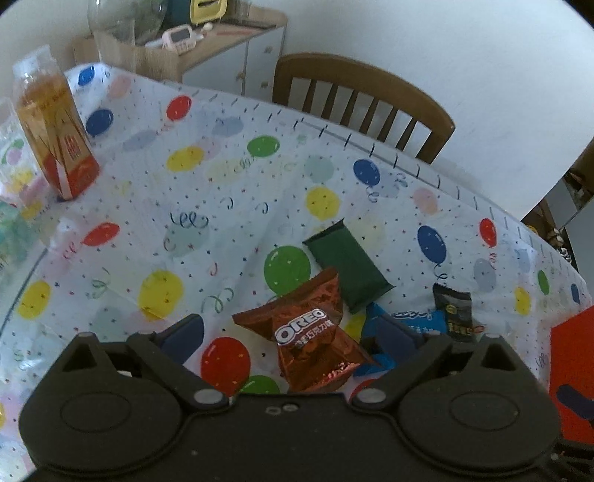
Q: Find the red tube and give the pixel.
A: There isn't a red tube in this view.
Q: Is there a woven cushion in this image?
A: No
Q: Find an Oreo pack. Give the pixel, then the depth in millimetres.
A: column 307, row 333, 172 mm
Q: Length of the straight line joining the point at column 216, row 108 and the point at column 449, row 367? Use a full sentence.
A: The real-world distance between the point at column 216, row 108 and the point at column 449, row 367 is approximately 419 mm.
